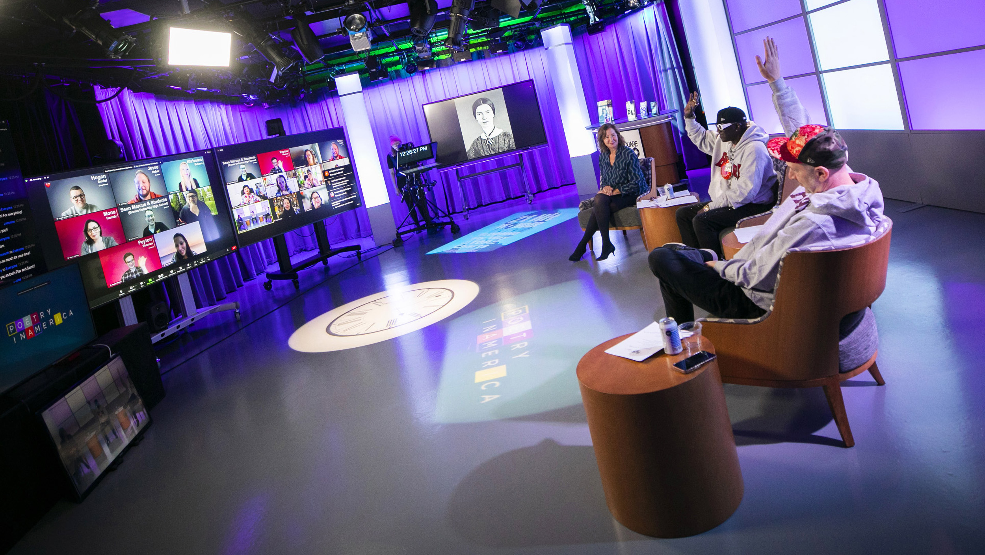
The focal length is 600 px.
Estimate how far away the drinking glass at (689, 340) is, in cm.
199.0
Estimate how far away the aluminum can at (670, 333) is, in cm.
197.4
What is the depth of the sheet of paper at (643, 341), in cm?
212.7
